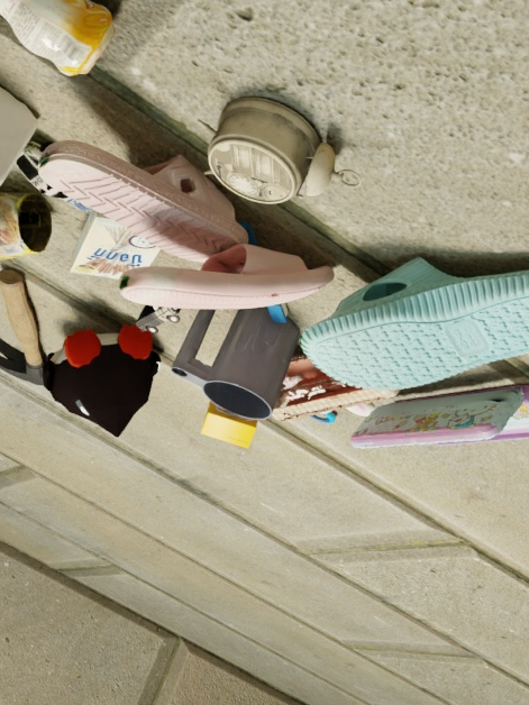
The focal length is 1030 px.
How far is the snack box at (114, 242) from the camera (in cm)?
111.1
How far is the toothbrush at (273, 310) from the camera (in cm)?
108.5
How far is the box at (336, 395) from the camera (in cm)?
115.1
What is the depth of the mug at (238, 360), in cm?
116.6
